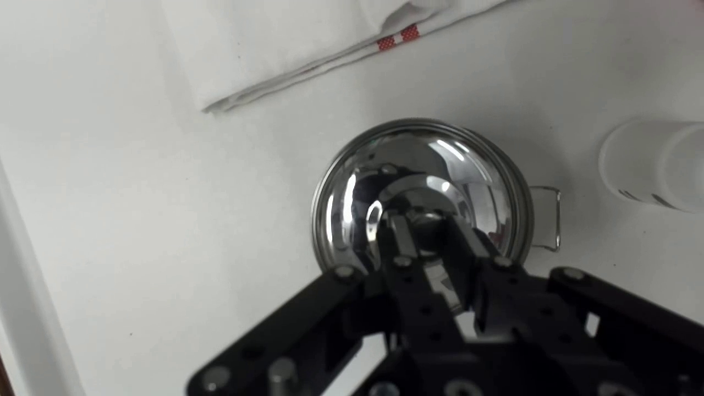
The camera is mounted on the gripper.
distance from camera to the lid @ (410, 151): 7.4 inches
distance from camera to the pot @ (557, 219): 9.0 inches
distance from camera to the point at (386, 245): 6.0 inches
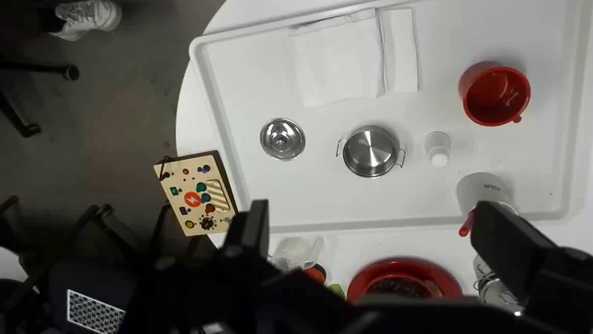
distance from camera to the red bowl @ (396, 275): 31.6 inches
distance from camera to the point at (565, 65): 23.3 inches
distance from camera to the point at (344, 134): 28.6 inches
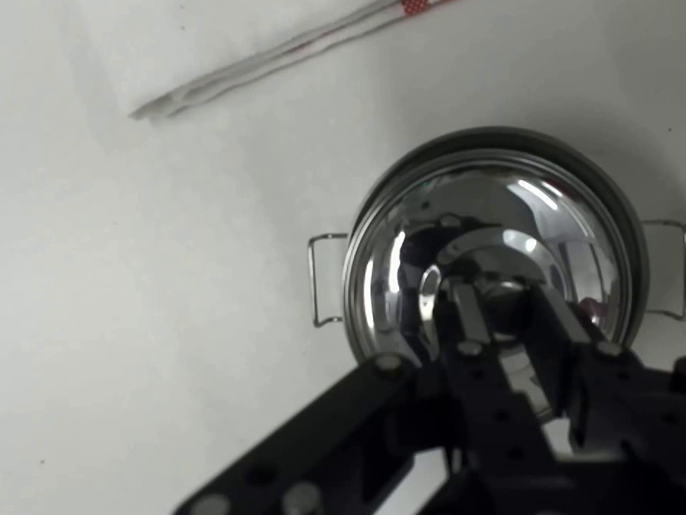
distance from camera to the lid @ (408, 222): 7.2 inches
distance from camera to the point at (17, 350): 10.7 inches
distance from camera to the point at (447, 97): 8.2 inches
